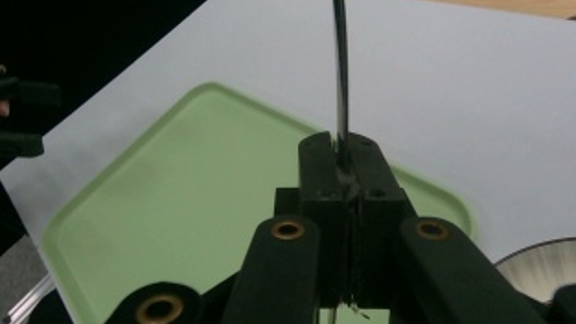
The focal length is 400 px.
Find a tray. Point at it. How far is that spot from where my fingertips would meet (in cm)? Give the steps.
Where the fingertips would meet: pixel (332, 166), depth ≈ 11.2 cm
Tray: pixel (159, 221), depth ≈ 40.2 cm
Forward = object depth − fingertip depth = 40.2 − 11.2 = 29.0 cm
Right of the fingertips ≈ -15.1 cm
Down from the fingertips ≈ 7.3 cm
Distance = √(forward² + right² + down²) = √(29.0² + (-15.1)² + 7.3²) = 33.5 cm
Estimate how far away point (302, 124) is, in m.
0.40
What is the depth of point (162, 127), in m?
0.50
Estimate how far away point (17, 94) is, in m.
0.41
